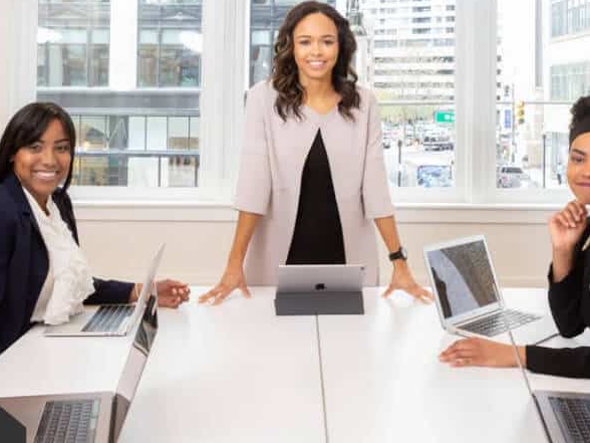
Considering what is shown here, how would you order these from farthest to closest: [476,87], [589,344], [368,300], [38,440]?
[476,87]
[368,300]
[589,344]
[38,440]

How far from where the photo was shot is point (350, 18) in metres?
4.76

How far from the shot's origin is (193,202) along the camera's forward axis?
4.66 m

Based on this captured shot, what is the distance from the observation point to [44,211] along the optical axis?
2569 millimetres

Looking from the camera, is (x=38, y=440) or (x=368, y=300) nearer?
(x=38, y=440)

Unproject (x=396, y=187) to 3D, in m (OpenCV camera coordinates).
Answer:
(0.52, -0.17, 4.78)

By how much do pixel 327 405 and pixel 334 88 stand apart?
1.55 metres

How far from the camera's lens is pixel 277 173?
3102mm

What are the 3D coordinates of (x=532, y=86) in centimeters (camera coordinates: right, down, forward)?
(122, -69, 479)

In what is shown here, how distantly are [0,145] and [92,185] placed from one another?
7.73 feet

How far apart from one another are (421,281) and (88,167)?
179cm

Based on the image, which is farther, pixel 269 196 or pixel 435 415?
pixel 269 196

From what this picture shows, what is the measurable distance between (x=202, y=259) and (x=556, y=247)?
8.43ft

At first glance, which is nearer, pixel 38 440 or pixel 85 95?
pixel 38 440

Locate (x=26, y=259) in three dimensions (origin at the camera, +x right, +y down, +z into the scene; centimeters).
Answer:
(-68, 10, 237)

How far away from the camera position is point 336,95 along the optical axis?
10.2 ft

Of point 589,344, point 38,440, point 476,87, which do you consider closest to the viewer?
point 38,440

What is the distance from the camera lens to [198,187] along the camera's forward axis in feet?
15.7

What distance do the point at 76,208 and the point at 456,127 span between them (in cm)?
195

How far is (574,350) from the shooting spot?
2.01m

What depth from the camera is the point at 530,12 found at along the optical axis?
4766mm

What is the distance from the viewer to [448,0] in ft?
15.6

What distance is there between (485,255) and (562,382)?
74cm
